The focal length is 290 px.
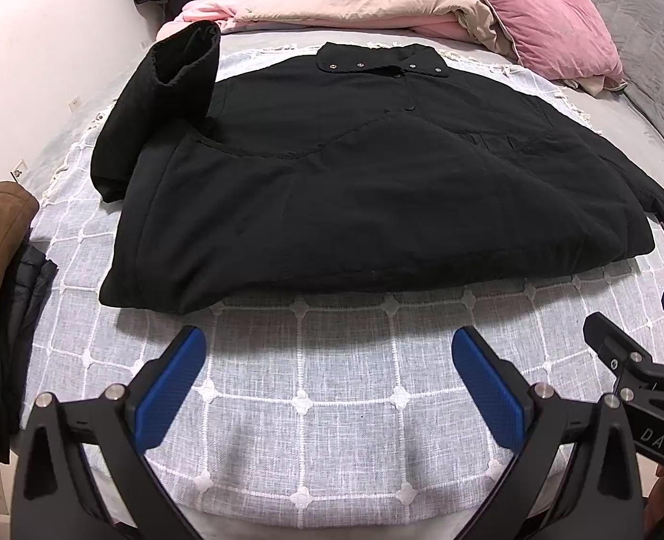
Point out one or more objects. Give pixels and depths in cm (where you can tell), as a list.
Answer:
- large black padded snap-button coat [366, 186]
- pale grey checked bedspread [338, 404]: 17.9 cm

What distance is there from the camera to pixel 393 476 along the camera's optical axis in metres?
0.153

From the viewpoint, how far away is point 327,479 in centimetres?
15.2

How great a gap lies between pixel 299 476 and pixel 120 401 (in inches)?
5.34

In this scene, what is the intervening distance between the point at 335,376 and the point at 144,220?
0.169 meters

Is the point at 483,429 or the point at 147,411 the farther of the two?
the point at 483,429

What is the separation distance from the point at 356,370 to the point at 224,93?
408 millimetres

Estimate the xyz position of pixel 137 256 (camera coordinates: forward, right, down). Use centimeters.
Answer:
(16.6, -13.1, -0.7)

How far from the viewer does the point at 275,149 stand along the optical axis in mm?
294

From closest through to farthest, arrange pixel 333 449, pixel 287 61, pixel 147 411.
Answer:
1. pixel 147 411
2. pixel 333 449
3. pixel 287 61

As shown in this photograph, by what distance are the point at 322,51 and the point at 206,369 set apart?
0.532 m

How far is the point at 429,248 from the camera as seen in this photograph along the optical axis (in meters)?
0.176

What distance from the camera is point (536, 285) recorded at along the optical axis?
222mm

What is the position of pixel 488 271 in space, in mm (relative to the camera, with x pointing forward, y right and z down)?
(187, 111, 2)

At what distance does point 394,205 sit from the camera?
18.0 centimetres

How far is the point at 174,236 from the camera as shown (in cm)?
17.1

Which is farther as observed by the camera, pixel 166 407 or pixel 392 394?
pixel 392 394

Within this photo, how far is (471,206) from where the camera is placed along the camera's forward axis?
0.576 feet
